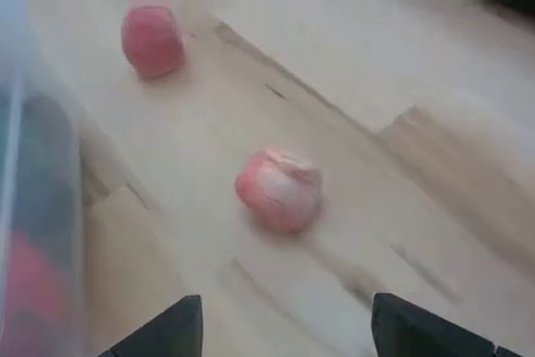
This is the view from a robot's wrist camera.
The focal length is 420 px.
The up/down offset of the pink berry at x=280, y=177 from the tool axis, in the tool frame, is 23 mm up.
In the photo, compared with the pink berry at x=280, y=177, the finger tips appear lower.
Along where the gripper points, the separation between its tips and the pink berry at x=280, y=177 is 48 mm.
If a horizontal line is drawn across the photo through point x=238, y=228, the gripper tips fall below it.
